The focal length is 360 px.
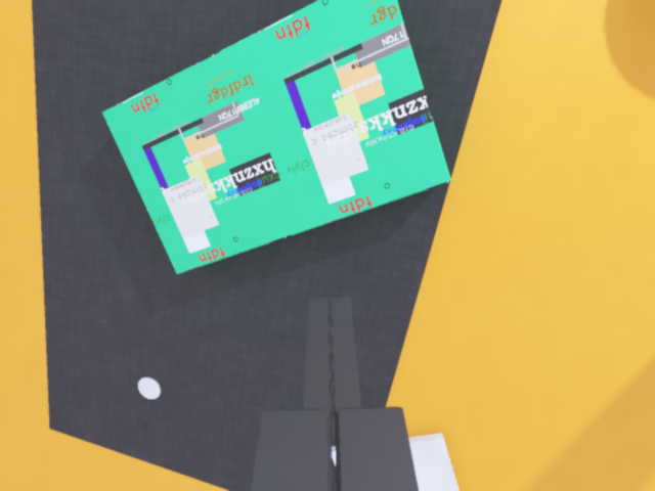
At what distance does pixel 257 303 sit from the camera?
29.3 cm

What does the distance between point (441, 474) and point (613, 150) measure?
0.876 ft

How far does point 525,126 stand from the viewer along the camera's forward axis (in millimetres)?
227

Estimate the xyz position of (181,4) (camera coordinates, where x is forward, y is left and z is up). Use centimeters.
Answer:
(24.6, 9.9, 16.4)

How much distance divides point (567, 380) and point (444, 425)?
9.7 centimetres

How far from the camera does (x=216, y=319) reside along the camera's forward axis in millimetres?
305

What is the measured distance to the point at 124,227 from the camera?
299 millimetres

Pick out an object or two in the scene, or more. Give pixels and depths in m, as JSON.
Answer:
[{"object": "box", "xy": [281, 132], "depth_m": 0.227}, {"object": "coin", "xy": [149, 388], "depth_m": 0.335}]

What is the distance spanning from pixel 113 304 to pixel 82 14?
0.227 metres

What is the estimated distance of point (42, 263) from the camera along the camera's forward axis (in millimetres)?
327

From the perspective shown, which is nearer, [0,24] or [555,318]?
[555,318]

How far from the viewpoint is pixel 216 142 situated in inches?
9.30

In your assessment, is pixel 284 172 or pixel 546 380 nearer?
pixel 284 172

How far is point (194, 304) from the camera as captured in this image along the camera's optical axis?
30.5 centimetres

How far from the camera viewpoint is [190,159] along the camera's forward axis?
243 millimetres

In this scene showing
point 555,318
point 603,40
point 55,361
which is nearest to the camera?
point 603,40

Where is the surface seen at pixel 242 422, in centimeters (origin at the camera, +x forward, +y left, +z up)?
(32.7, 7.7, -16.1)

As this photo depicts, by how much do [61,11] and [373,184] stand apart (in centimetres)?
26.1
